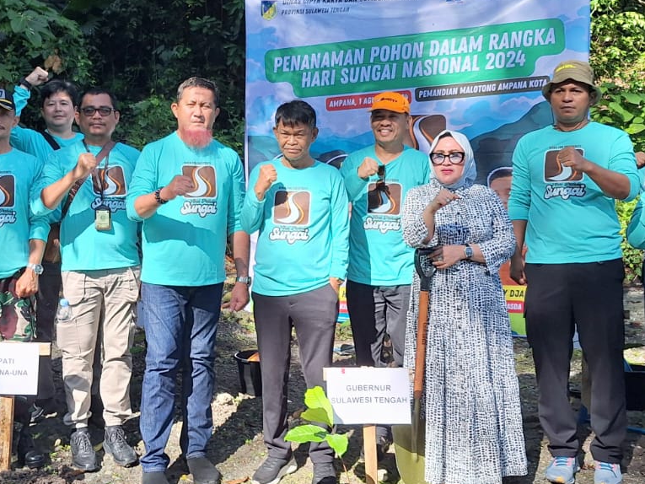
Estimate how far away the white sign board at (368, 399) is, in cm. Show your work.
Edge pixels: (326, 396), (412, 396)
Actual size ≈ 37.6 cm
Size in the image = 412 - 326 = 86 px
Focal length ≈ 950 px
Depth = focal length × actual size / size in the image = 950 × 37.6 / 86 = 415.3 cm
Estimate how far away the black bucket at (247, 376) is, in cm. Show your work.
Edge pixels: (245, 349), (251, 397)
Actual size ≈ 29.5 cm
Size in the image = √((251 - 245)² + (397 - 349)²) = 48 px
Depth = focal length × actual size / size in the image = 950 × 29.5 / 48 = 583.9 cm
